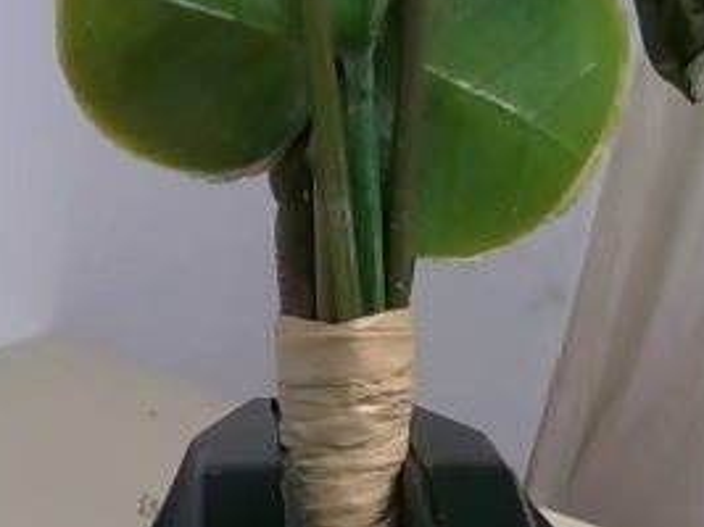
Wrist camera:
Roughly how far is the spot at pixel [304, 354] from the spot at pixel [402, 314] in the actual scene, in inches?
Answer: 0.3 in
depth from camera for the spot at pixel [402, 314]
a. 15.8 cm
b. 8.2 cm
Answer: b
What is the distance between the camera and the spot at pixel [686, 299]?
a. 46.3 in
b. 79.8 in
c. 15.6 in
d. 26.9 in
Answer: a
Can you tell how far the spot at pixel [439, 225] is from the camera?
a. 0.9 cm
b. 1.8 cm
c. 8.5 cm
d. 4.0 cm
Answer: c
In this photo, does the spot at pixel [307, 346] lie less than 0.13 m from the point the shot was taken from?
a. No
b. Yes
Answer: b
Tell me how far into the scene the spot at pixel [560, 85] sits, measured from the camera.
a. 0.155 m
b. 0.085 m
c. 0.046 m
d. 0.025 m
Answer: b
